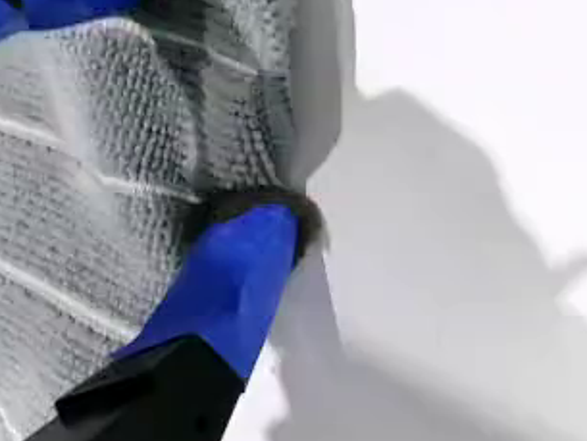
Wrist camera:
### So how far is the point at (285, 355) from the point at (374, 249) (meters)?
About 0.032 m, straight-line.

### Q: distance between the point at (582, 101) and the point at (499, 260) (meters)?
I'd say 0.029 m.

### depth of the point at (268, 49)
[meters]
Around 0.140 m.

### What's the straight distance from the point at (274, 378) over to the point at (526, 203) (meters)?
They're about 0.065 m apart.

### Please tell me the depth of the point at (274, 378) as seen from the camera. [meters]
0.170 m.

